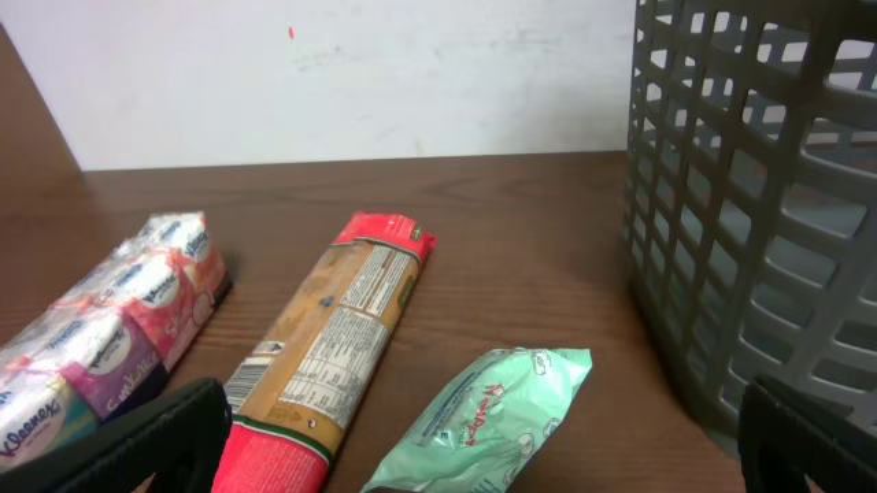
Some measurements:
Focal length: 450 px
The mint-green packet seen at (485,425) sideways from the fingers: how far? Use mm.
For the fingers to line up with the mint-green packet seen at (485,425), the hand should shift 23mm right.
Robot, how far forward along the approach axis is the mint-green packet seen at (485,425) from your fingertips? Use mm.
Measured along the approach axis, the fingertips are short of the mint-green packet seen at (485,425) by 89mm.
Compute the distance along the gripper's forward axis from the finger tips to the long red-ended pasta packet seen at (296,384). Use mm.
Depth-wise, along the approach, the long red-ended pasta packet seen at (296,384) lies in front of the fingers by 133mm.
vertical offset, wrist-cam image, gripper line to the mint-green packet seen at (485,425)
Use mm.
Measured in the wrist cam image, the mint-green packet seen at (485,425)'s vertical distance from the end effector's aim line is 105mm down.
With respect to the gripper, is the long red-ended pasta packet seen at (296,384) located on the left or on the right?
In this image, the long red-ended pasta packet seen at (296,384) sits on the gripper's left.
